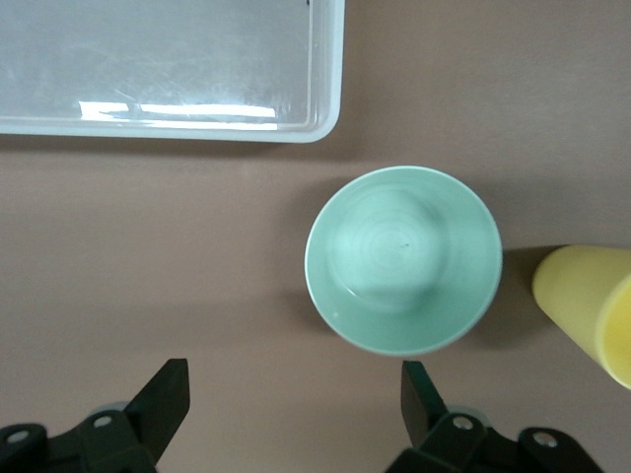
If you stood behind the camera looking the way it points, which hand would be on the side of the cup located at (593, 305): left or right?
right
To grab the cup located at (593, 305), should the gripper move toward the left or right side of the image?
right
